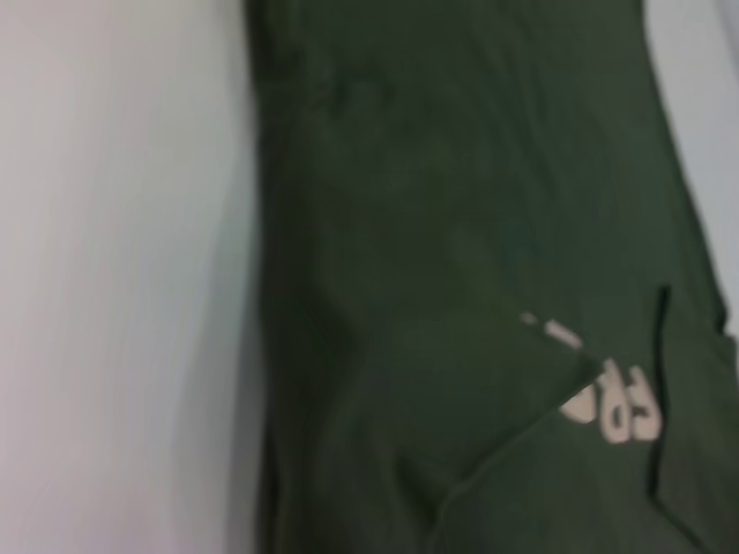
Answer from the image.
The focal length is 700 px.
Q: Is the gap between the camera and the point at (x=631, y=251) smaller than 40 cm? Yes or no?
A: no
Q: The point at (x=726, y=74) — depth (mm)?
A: 967 mm
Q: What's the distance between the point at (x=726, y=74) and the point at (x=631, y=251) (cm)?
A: 60.8 cm
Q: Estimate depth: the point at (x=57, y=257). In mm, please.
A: 204 mm
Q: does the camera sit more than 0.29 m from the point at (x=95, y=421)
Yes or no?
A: no
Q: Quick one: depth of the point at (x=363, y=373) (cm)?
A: 24.6 cm
